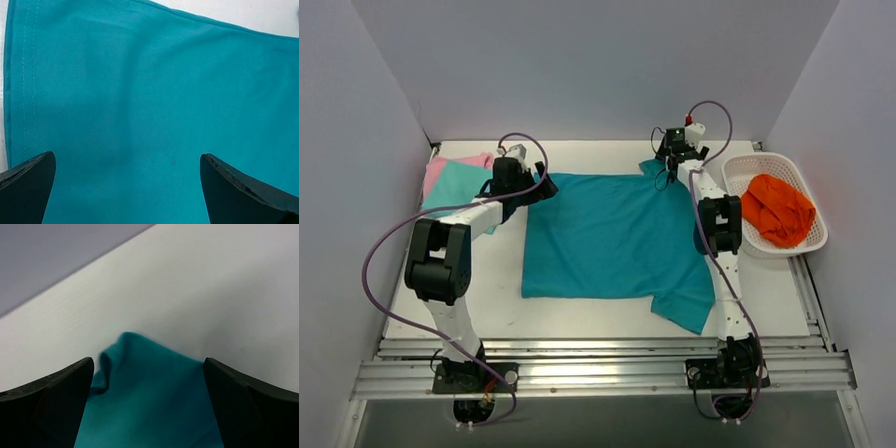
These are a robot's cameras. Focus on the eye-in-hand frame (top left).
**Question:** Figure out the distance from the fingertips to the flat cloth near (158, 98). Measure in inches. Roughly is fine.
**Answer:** Around 4 inches.

